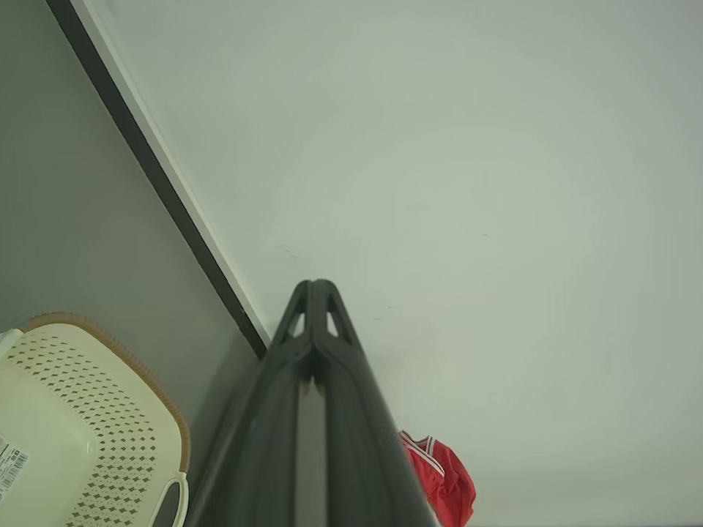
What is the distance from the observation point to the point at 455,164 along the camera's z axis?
2.003 ft

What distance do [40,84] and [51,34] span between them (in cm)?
9.9

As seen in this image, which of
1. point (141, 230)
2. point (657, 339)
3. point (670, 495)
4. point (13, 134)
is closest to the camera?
point (13, 134)

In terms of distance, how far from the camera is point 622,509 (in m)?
1.22

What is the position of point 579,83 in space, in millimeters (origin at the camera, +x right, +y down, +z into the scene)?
(329, -261, 542)

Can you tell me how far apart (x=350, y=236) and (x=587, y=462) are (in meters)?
1.03

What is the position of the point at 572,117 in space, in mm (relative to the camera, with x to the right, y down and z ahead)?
(333, -221, 569)

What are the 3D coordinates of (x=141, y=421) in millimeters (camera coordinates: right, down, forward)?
(-268, 204, 412)

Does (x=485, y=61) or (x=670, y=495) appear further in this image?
(x=670, y=495)

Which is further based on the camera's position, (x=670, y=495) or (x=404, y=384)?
(x=670, y=495)

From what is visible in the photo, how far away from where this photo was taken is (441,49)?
20.55 inches

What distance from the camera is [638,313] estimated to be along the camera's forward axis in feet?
2.47

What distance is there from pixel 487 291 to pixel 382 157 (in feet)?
1.17

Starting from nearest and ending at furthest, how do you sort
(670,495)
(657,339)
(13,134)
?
(13,134), (657,339), (670,495)

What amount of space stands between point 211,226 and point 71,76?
1.099 feet

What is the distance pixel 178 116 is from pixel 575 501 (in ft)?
5.33

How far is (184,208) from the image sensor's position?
2.208 ft

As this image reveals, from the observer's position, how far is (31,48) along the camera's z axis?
46.6cm

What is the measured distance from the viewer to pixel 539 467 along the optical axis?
42.97 inches

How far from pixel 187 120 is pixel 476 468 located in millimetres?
1224

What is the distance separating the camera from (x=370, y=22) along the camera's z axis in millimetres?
503

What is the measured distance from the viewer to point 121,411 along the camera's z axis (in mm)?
402
